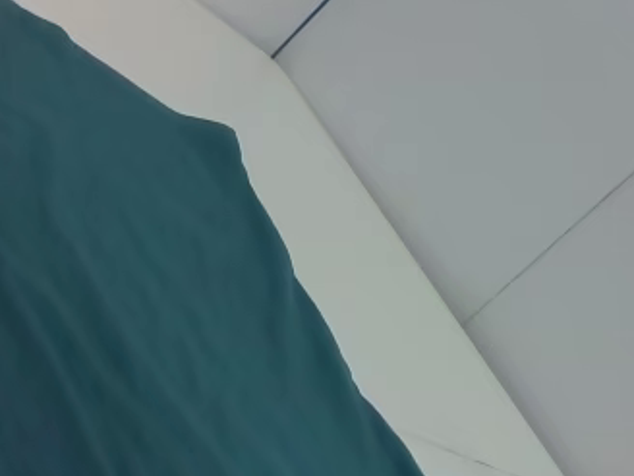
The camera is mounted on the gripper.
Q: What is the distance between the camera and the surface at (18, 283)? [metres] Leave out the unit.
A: 0.458
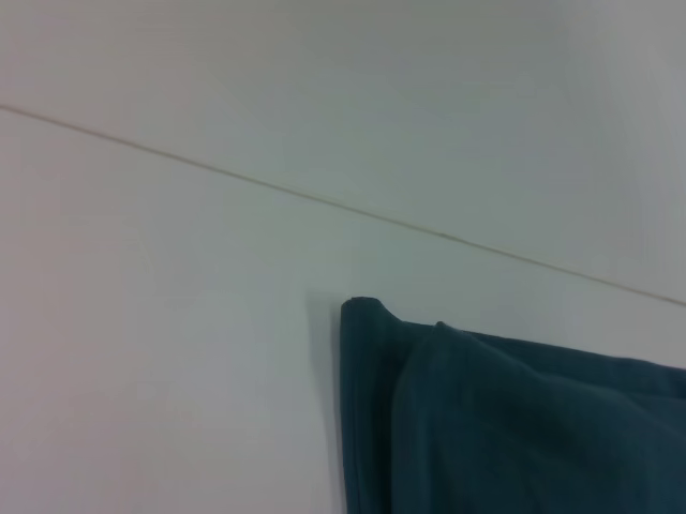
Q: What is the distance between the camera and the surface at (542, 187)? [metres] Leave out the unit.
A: 0.395
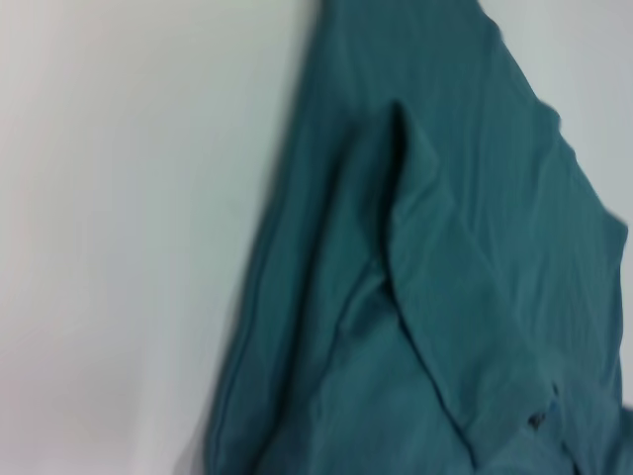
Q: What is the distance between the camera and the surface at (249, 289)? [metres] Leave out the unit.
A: 0.238
